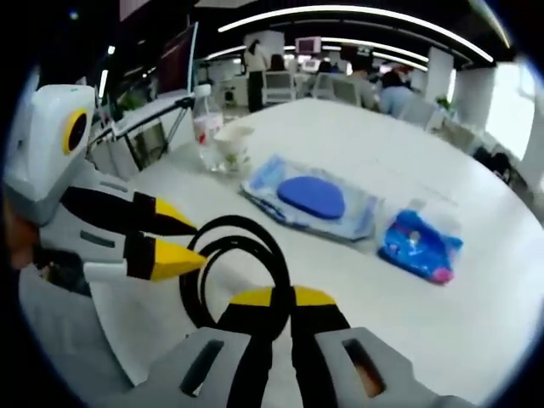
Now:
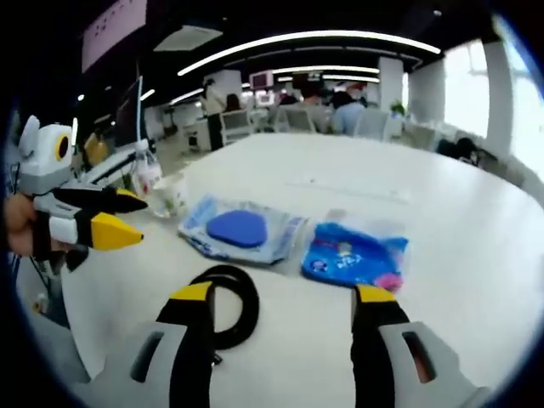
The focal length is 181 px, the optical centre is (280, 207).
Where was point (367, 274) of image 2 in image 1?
[429, 266]
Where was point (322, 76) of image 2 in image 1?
[372, 53]
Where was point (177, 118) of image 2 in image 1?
[213, 73]
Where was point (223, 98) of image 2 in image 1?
[268, 57]
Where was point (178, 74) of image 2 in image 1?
[218, 30]
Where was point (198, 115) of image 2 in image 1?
[236, 71]
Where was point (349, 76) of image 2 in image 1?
[398, 58]
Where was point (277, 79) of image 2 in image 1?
[323, 47]
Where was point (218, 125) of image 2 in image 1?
[260, 83]
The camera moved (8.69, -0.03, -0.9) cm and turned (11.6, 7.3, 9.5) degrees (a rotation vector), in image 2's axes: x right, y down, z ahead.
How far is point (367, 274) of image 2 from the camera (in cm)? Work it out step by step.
In image 1: (429, 266)
Lens distortion: too large to triangulate
Depth ≈ 19.1 cm
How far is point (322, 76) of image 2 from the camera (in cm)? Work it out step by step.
In image 1: (372, 53)
Lens distortion: too large to triangulate
Depth ≈ 246.7 cm
